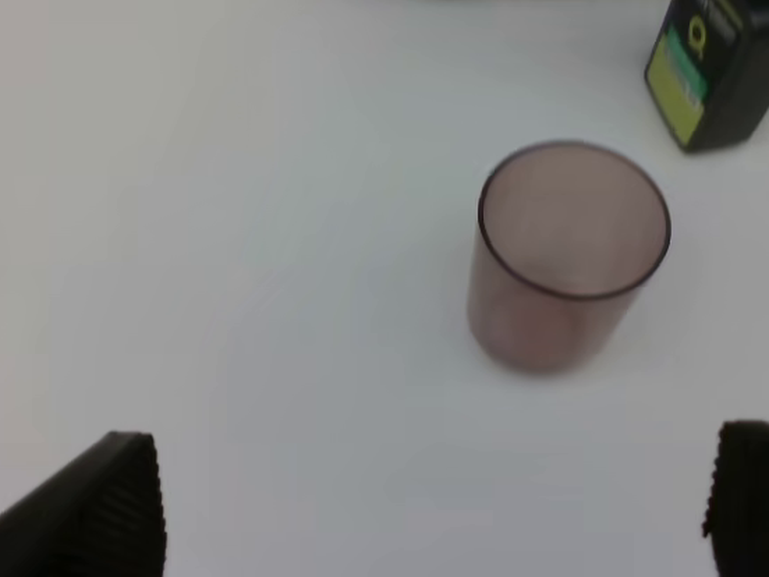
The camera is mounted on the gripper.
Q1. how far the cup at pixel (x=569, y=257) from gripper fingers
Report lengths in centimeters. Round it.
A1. 26 centimeters.

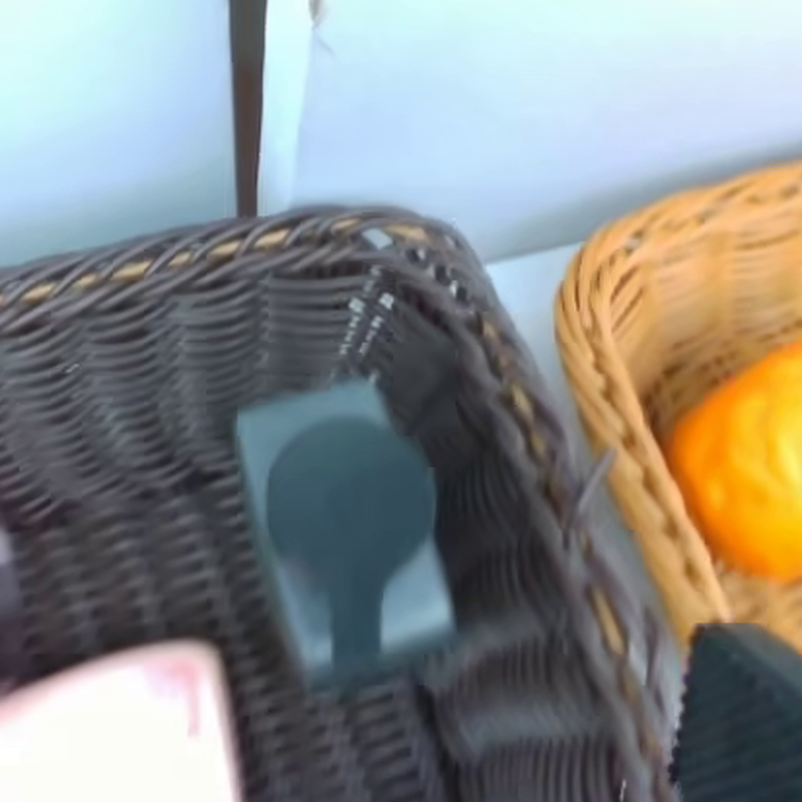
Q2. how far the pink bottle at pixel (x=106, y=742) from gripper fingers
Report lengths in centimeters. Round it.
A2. 19 centimeters.

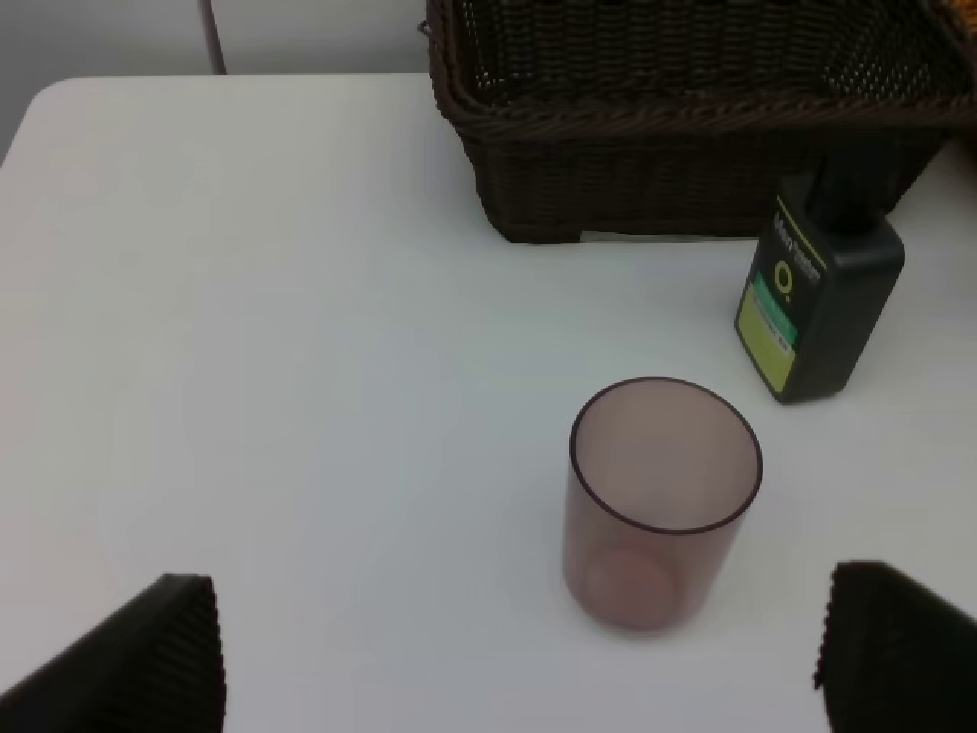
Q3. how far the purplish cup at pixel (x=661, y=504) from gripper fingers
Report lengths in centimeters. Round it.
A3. 28 centimeters.

